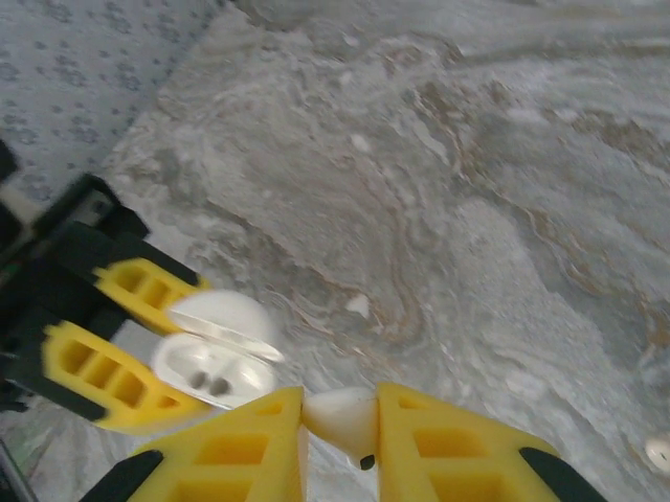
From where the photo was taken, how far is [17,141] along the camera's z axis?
584mm

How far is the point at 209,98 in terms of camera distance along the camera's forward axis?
1.937 feet

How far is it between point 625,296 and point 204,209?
16.16 inches

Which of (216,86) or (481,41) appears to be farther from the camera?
(216,86)

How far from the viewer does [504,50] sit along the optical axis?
40.0cm

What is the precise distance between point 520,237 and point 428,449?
268 mm

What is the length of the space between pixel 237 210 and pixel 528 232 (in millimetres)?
295

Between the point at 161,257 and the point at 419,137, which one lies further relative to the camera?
the point at 419,137

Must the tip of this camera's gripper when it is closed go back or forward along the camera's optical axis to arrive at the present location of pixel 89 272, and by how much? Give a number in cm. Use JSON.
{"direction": "forward", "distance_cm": 7.1}

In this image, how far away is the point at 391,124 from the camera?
41.6 centimetres

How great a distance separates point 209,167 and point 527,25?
1.260 ft

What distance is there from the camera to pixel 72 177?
0.650 metres

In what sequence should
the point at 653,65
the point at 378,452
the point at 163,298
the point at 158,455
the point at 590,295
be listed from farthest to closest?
the point at 653,65
the point at 590,295
the point at 163,298
the point at 378,452
the point at 158,455

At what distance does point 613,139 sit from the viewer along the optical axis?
12.25 inches

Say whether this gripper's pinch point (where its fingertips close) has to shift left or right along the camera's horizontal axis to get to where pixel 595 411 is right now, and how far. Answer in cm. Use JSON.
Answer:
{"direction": "right", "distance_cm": 15.2}

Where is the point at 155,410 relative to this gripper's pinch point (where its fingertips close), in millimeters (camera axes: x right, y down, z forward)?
(-70, 25, 60)

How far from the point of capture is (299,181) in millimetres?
433

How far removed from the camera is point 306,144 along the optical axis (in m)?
0.456

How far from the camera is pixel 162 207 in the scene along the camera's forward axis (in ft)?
1.682

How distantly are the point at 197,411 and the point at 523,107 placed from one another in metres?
0.353

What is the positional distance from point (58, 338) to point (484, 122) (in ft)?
1.164

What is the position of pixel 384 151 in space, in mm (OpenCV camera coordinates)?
(47, -98, 403)

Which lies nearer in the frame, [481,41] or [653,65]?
[653,65]

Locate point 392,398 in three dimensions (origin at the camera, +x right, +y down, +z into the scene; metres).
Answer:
(0.011, 0.030, 0.082)

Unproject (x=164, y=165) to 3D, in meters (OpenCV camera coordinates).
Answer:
(-0.236, -0.116, 0.557)

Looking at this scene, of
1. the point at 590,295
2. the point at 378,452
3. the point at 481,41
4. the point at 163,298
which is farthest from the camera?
the point at 481,41

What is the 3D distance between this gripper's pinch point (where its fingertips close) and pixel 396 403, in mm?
18
